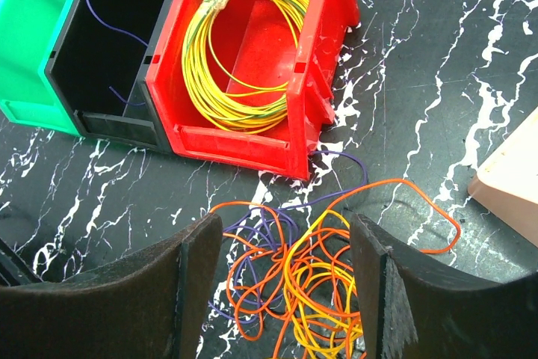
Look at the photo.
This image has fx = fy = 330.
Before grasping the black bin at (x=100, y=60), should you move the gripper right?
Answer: No.
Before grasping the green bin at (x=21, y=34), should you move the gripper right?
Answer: No.
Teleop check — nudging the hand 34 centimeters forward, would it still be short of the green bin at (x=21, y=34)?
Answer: No.
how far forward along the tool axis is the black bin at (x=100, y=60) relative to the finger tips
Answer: 20.8 centimeters.
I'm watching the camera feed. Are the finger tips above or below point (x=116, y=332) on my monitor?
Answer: Above.
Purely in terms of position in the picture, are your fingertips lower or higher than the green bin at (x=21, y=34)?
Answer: Lower.
